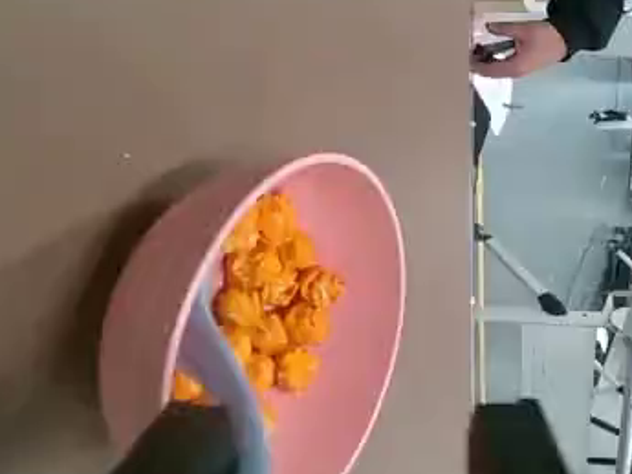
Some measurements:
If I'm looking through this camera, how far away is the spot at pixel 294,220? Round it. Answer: Looks like 28 centimeters.
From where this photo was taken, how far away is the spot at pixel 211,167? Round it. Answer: I'd estimate 27 centimeters.
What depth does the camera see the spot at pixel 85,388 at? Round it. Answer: Close to 24 centimeters.
